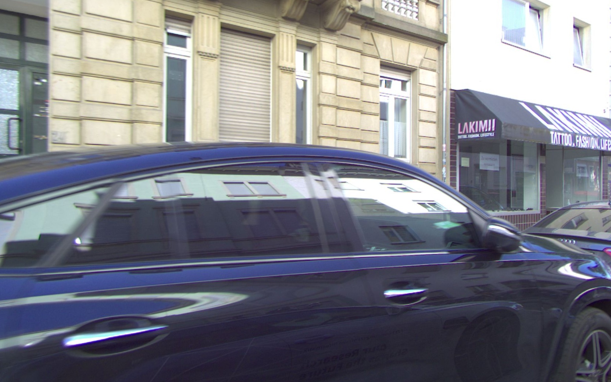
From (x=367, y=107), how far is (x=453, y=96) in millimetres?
2722

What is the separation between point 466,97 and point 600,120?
6152mm

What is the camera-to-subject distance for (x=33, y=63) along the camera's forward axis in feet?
18.7

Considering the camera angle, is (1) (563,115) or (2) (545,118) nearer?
(2) (545,118)

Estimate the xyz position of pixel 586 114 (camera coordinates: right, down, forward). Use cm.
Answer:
(880, -231, 1129)

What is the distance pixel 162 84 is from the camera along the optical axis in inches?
221

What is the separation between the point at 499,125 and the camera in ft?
25.5

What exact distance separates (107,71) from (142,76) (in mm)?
447

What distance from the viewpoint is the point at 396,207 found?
5.92ft

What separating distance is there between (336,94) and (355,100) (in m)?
0.53

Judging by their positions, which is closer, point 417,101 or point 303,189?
point 303,189

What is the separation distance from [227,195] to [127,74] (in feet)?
15.1

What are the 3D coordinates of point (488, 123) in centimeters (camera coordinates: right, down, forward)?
(405, -143, 798)

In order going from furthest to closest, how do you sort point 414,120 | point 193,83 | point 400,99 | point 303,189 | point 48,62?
point 400,99 > point 414,120 > point 193,83 > point 48,62 > point 303,189

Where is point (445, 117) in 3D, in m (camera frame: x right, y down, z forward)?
(3.35, -1.69, 8.67)

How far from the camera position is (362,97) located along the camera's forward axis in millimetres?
7361

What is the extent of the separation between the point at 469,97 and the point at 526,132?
1484mm

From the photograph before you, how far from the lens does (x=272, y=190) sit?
4.85ft

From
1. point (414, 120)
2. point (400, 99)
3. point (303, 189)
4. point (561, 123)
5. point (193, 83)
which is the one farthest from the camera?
point (561, 123)

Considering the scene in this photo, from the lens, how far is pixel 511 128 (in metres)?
7.98

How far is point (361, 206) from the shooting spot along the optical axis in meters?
1.57

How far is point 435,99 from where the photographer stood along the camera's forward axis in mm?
8508
